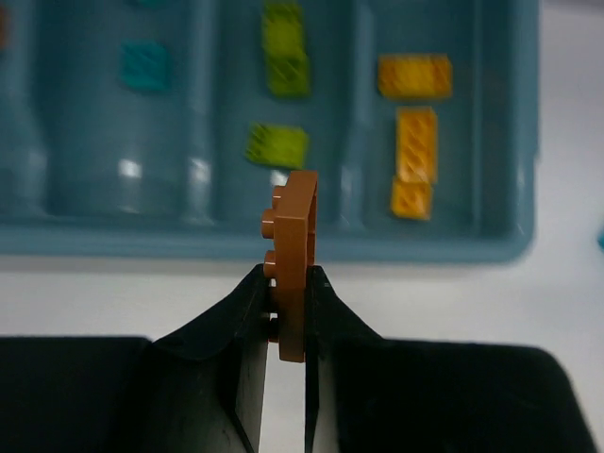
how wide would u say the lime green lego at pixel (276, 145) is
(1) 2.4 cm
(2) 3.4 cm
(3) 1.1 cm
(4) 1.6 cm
2
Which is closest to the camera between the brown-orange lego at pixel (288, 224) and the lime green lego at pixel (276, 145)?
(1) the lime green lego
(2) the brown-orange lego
2
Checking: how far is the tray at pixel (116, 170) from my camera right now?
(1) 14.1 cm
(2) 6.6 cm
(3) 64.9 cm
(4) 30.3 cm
4
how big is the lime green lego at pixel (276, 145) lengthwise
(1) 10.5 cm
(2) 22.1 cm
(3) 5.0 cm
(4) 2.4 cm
3
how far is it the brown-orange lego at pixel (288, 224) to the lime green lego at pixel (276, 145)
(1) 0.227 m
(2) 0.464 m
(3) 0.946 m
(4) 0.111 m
1
